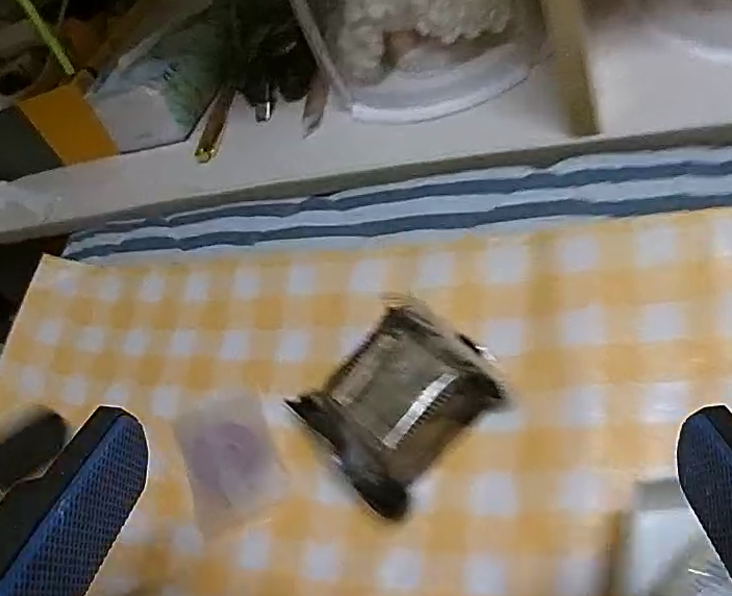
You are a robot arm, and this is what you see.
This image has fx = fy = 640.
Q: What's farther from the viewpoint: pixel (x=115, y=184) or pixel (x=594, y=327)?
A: pixel (x=115, y=184)
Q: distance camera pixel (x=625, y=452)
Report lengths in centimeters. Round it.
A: ~25cm
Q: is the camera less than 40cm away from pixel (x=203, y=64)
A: no
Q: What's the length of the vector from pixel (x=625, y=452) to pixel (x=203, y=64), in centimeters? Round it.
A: ~44cm
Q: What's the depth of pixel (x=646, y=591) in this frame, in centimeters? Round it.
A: ~20cm
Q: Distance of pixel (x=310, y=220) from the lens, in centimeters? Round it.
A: ~38cm
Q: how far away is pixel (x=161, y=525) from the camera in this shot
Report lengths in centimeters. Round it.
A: ~31cm
